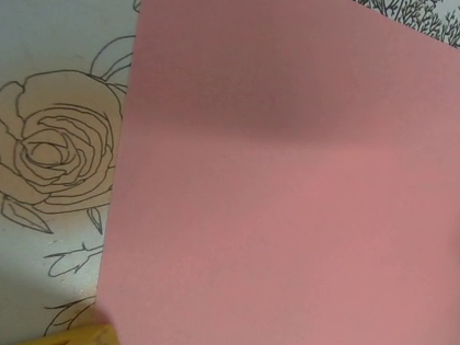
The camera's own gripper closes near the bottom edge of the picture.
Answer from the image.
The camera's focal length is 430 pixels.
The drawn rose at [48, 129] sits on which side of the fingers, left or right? left
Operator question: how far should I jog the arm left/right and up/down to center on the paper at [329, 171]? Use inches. right: 0, up: 1
